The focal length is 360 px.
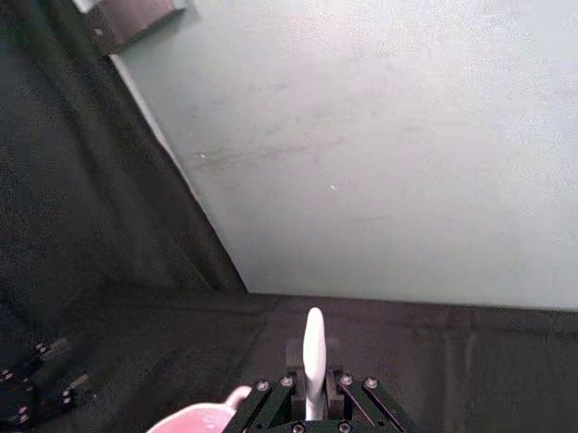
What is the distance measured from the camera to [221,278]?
1.058 meters

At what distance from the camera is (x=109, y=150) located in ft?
2.847

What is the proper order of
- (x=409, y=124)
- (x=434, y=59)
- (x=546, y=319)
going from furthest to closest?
(x=409, y=124)
(x=434, y=59)
(x=546, y=319)

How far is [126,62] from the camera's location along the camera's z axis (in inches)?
33.13

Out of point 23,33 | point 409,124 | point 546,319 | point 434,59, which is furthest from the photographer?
point 23,33

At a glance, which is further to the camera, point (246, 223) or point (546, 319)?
point (246, 223)

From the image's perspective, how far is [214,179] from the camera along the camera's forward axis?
3.061 ft

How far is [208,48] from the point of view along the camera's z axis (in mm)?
726

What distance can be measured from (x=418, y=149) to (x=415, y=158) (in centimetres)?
1.9

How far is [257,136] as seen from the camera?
79.9 centimetres

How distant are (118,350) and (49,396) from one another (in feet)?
0.416

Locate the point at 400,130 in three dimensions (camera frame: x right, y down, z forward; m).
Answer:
(0.207, -0.160, 0.653)

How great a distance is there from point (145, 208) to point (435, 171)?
0.713 meters

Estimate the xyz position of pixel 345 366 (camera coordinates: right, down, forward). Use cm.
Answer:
(6.9, 18.0, 42.6)

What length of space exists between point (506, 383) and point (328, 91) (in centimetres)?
53.5

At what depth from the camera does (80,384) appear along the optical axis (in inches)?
16.69

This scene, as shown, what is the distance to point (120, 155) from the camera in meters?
0.882

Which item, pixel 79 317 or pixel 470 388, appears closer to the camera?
pixel 470 388

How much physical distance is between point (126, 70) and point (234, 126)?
1.008 ft

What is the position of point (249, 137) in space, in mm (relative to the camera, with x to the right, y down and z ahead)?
(-87, -181, 808)

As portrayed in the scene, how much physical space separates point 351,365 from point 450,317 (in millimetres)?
131

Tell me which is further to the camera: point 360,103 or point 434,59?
point 360,103

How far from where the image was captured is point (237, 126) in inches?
31.79
